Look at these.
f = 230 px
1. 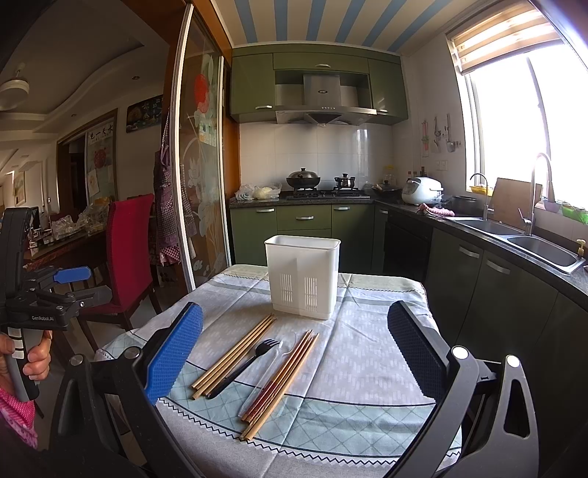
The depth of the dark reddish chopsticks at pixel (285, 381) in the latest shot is 29.0 cm.
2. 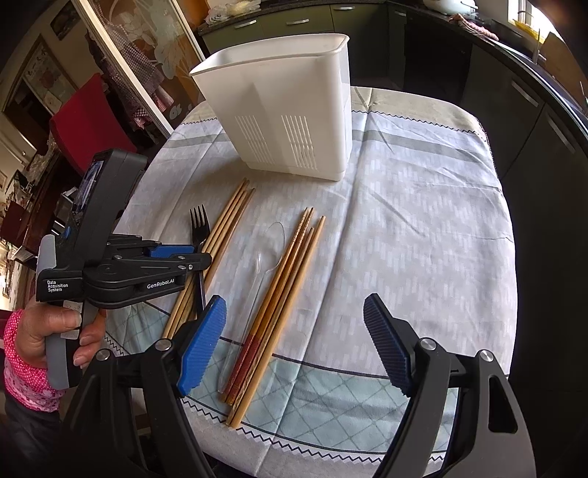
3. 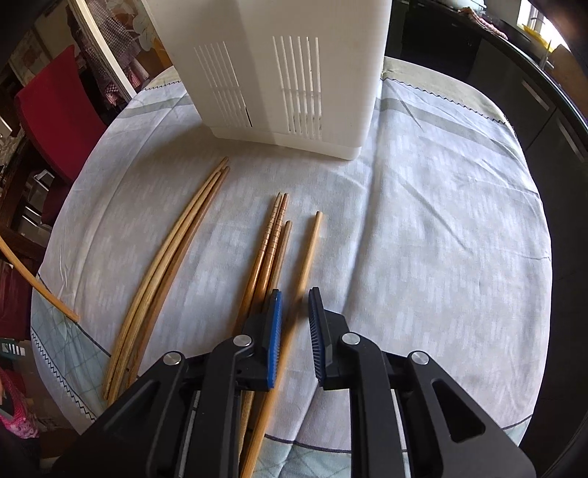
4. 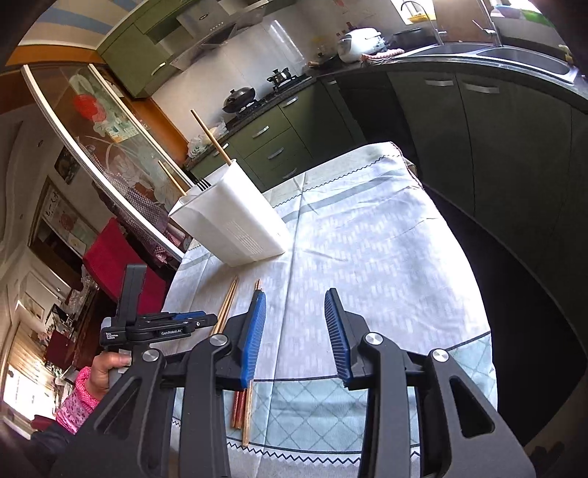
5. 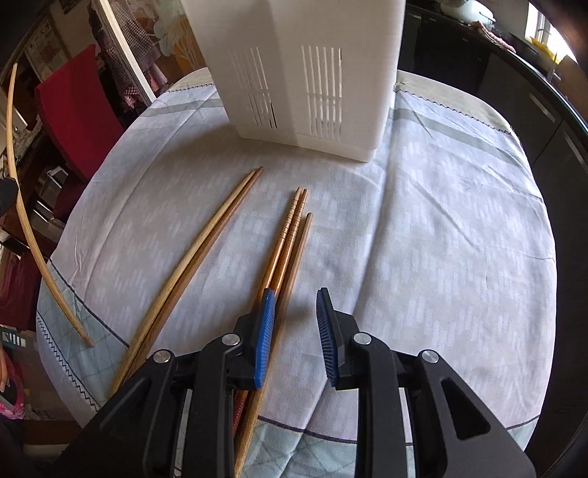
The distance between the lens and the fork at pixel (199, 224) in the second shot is 27.1 cm.
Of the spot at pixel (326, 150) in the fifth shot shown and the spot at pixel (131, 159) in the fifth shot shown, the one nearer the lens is the spot at pixel (326, 150) in the fifth shot shown.
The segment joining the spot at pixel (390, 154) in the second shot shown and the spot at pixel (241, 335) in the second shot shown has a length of 27.1 cm.
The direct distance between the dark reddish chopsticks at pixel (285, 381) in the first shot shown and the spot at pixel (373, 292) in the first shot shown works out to 33.1 cm.
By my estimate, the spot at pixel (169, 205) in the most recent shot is 17.8 cm from the camera.
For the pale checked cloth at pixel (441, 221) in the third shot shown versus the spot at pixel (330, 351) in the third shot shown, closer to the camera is the spot at pixel (330, 351) in the third shot shown.
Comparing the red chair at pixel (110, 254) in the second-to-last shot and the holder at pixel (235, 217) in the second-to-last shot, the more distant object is the red chair.
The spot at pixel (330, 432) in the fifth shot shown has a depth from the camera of 9.7 cm.
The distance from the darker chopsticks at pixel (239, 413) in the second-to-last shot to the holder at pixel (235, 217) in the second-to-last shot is 26.0 cm.
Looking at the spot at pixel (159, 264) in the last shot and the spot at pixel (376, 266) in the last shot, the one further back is the spot at pixel (159, 264) in the last shot.
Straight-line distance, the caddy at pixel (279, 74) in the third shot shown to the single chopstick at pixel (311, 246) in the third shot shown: 10.4 cm.
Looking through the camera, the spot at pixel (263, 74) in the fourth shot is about 171.1 cm away.
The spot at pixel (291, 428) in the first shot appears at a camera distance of 21.2 cm.
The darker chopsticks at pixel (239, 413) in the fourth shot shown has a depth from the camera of 20.8 cm.
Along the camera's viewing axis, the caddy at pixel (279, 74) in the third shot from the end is 10.0 cm out.
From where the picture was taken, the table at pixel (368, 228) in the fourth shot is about 29.7 cm away.
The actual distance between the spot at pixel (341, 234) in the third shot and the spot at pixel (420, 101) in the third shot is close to 18.7 cm.
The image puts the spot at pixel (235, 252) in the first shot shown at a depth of 199.5 cm.
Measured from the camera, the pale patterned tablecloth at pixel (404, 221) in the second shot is 21.6 cm away.
